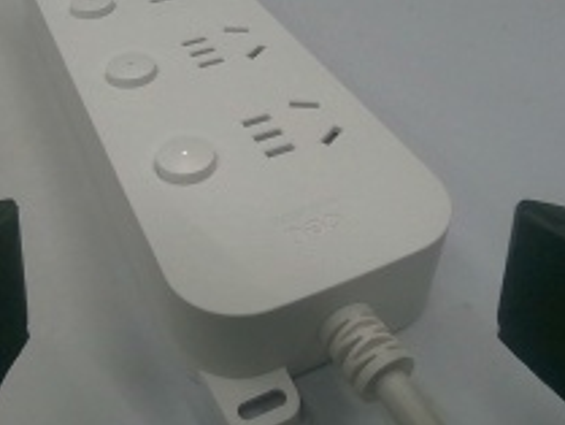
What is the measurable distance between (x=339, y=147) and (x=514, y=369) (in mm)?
65

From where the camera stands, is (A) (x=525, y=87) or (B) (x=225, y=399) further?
(A) (x=525, y=87)

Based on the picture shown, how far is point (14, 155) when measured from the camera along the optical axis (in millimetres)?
181

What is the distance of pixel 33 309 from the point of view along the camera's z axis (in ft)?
0.472

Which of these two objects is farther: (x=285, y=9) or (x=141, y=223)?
(x=285, y=9)

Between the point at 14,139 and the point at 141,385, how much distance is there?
101 mm

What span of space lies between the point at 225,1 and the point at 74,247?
0.095m

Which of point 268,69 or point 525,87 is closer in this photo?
point 268,69

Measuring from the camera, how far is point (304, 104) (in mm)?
157

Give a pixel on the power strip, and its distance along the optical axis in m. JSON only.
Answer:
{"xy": [220, 125], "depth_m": 0.149}

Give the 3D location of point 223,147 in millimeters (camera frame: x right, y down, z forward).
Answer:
(-15, -16, 143)

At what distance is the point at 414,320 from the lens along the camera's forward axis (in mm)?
150

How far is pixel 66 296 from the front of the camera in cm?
14.8

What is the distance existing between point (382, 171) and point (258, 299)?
1.82 inches

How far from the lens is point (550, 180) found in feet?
0.627

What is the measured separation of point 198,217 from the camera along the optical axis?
0.128 metres

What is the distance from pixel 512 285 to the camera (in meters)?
0.098

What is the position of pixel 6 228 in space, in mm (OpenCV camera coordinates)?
(-40, 2, 80)
